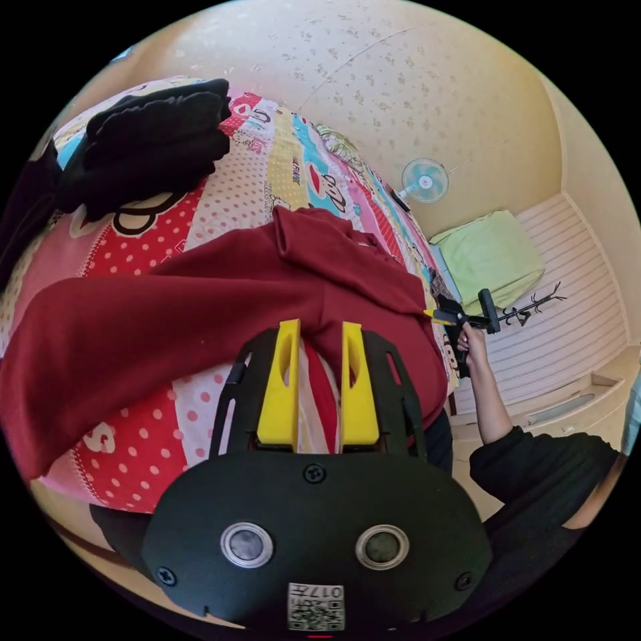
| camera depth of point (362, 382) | 0.082 m. |
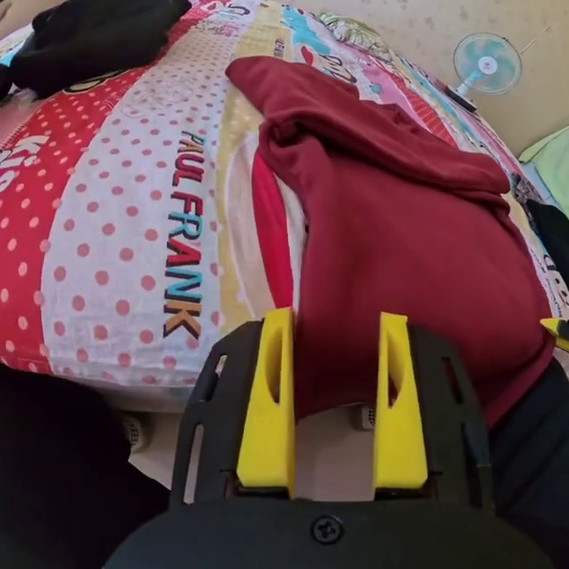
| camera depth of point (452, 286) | 0.224 m. |
